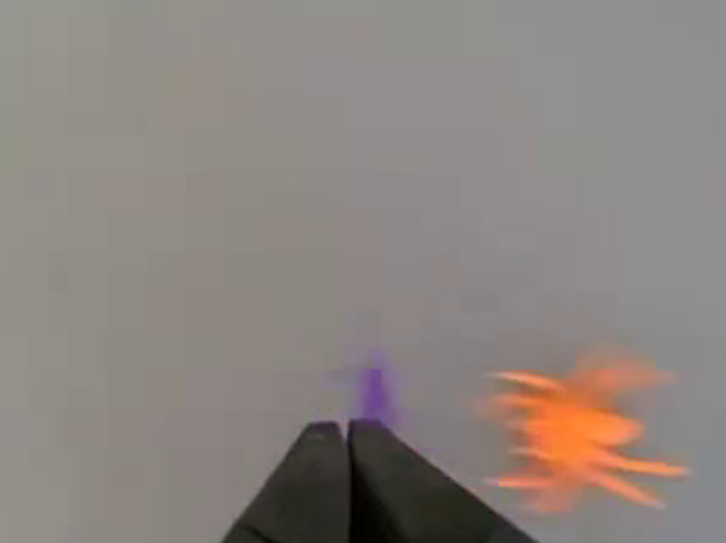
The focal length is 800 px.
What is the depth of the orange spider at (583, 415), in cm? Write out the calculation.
Actual size ≈ 2.5 cm
Opposite edges: (580, 361), (589, 493)
Apparent size = √((589 - 580)² + (493 - 361)²) = 132 px
Depth = focal length × actual size / apparent size = 800 × 2.5 / 132 = 15.2 cm
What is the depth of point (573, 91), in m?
0.149
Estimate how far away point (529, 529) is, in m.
0.150
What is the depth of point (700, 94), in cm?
14.5
